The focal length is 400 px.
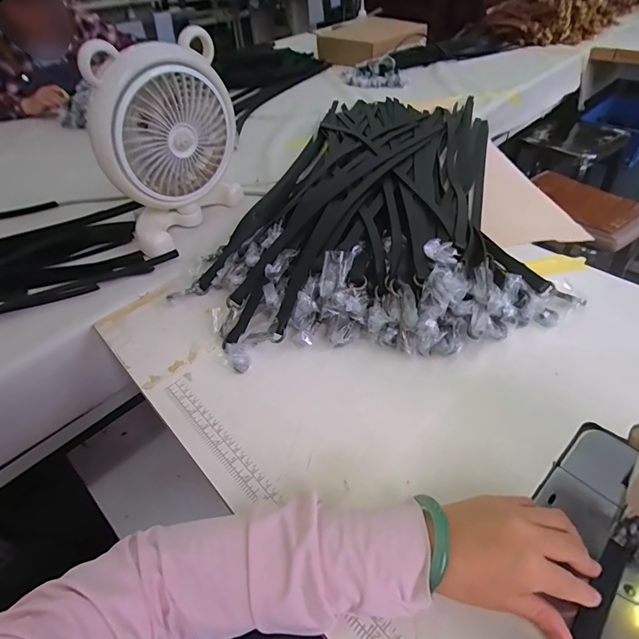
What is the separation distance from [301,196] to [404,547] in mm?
476

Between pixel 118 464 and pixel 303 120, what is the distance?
2.901 feet

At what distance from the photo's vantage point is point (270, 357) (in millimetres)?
467

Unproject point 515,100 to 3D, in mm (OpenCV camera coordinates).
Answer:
(532, -594, 1093)

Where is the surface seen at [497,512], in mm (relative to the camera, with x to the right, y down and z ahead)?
(125, 135, 282)

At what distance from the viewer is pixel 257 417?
419 millimetres

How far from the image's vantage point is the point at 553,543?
0.276 m

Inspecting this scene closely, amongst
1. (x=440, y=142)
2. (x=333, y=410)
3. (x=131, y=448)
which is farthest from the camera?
(x=440, y=142)

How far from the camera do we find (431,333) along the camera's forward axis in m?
0.442

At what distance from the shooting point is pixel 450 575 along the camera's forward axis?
265 mm

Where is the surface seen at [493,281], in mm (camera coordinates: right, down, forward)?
(200, -44, 464)

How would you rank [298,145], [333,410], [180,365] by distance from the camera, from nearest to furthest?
[333,410] < [180,365] < [298,145]

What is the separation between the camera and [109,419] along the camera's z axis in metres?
0.736

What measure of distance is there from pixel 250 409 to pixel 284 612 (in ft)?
0.626

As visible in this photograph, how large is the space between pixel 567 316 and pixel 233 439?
40.0cm

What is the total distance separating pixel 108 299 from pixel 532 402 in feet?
1.837

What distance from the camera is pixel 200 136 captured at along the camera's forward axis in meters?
0.629

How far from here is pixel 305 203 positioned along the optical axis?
1.868 ft

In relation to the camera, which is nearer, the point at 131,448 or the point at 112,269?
the point at 112,269

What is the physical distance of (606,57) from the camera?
1.329 metres

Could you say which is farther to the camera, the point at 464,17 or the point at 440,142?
the point at 464,17

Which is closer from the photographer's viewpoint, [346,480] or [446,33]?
[346,480]

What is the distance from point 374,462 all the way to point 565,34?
5.820 feet
